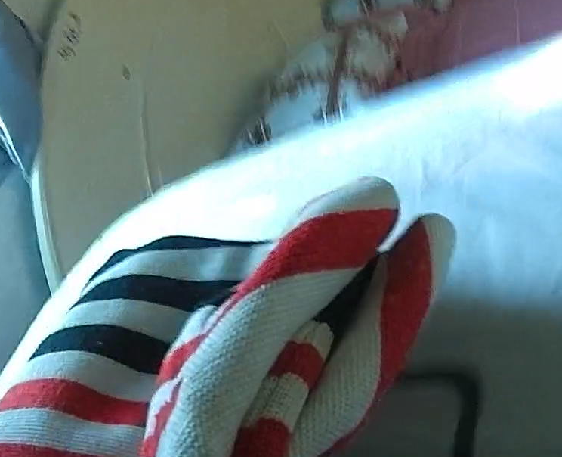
the spot at pixel (84, 191) z-depth = 1.09 metres
est. distance the spot at pixel (63, 259) to the spot at pixel (84, 191) = 0.15 metres
camera depth of the spot at pixel (113, 180) = 1.14 metres
camera-to-spot at pixel (492, 216) distance = 0.29 metres
lens-to-spot at pixel (129, 150) distance = 1.19 metres
the spot at pixel (63, 259) depth = 1.02 metres
front-most of the spot at pixel (546, 374), the spot at pixel (186, 163) = the spot at pixel (546, 374)
estimated 3D distance, the spot at pixel (129, 150) to the spot at pixel (492, 216) = 1.01 metres
